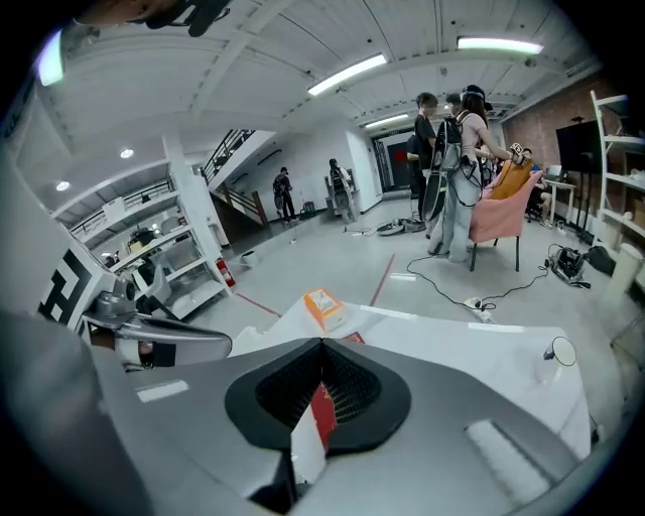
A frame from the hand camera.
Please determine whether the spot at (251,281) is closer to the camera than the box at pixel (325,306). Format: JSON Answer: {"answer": false}
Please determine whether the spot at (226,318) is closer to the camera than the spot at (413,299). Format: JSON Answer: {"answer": false}
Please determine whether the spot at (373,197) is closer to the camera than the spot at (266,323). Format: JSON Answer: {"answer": false}
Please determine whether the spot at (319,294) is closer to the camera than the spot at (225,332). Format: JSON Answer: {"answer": true}
